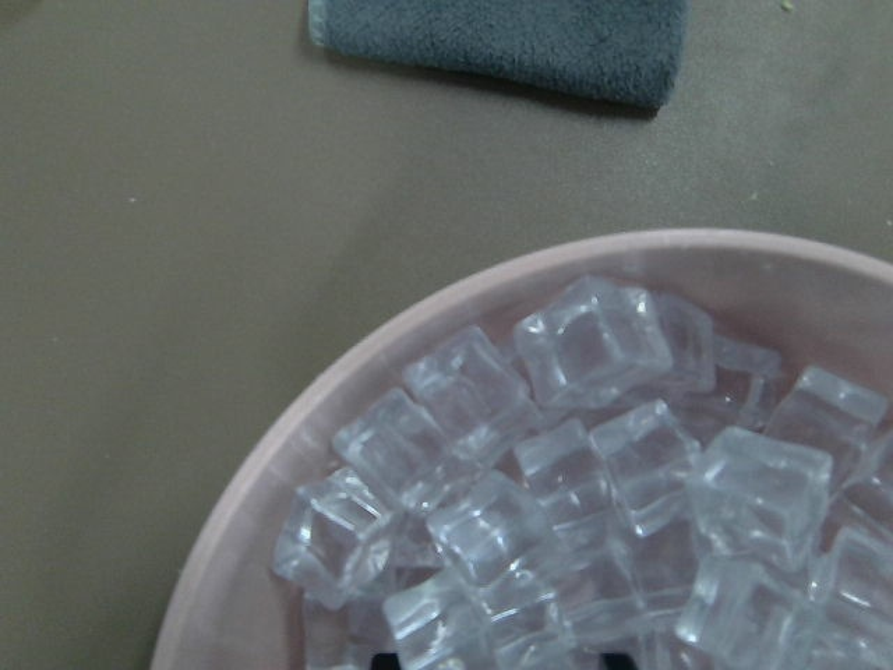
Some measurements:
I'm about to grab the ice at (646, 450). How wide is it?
0.024 meters
